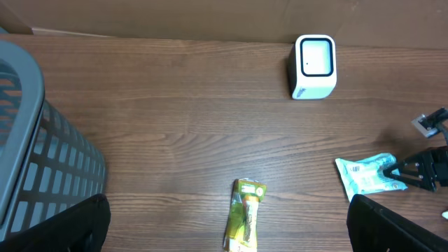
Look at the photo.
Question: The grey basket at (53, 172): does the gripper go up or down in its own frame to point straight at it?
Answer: Down.

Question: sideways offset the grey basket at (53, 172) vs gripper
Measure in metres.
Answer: Left: 0.198 metres.

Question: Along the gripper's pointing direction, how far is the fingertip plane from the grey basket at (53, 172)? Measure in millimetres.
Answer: 138 millimetres.

